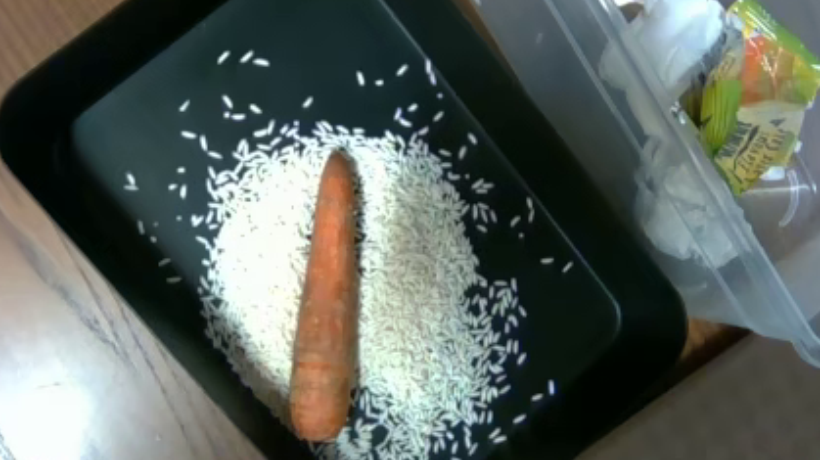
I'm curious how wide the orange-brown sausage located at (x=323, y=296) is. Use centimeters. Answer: Approx. 2.5 cm
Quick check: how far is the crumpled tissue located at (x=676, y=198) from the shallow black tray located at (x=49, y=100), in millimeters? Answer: Approx. 264 mm
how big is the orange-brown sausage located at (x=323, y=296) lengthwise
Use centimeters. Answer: Approx. 13.1 cm
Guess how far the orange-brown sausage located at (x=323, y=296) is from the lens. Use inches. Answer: Approx. 11.1 in
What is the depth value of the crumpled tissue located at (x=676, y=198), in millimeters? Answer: Approx. 263 mm
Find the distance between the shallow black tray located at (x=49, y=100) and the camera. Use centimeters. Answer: Approx. 26.3 cm
